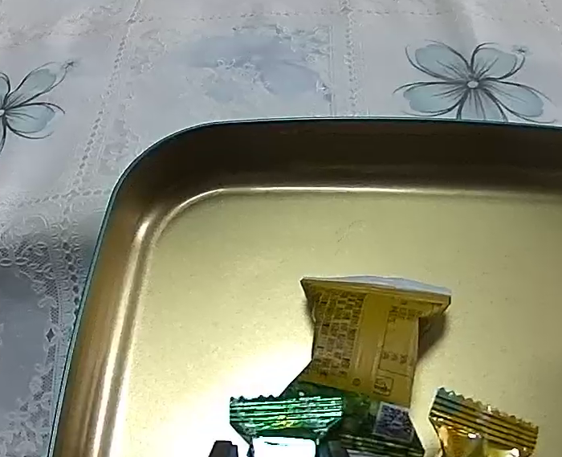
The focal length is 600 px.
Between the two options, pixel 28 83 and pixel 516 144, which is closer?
pixel 516 144

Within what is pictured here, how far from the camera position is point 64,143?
11.23 inches

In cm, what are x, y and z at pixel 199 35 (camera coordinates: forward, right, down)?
(32.6, -4.5, -11.0)

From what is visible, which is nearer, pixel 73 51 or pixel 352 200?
pixel 352 200

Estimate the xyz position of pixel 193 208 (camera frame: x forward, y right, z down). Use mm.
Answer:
(250, -37, -9)

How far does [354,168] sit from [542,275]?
8.7 centimetres

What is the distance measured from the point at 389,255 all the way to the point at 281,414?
0.311ft

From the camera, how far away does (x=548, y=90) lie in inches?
11.20

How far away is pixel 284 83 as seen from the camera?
0.297 metres

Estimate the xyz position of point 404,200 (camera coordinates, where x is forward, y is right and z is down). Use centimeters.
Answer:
(24.2, 5.0, -1.2)

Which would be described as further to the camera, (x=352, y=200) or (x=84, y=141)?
(x=84, y=141)

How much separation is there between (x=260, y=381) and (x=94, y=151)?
0.470 feet

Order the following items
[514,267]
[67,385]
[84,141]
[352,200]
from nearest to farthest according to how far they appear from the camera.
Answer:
[67,385], [514,267], [352,200], [84,141]

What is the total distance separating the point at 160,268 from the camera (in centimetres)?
23.5

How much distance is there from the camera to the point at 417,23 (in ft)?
1.050

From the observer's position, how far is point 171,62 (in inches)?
12.37

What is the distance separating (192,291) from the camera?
0.748 ft

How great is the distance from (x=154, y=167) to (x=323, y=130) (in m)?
0.067

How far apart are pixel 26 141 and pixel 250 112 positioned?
116mm

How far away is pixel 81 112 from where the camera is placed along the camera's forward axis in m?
0.298

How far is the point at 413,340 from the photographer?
18.2cm

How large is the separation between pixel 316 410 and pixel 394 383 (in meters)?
0.033

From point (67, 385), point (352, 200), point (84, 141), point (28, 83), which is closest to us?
point (67, 385)
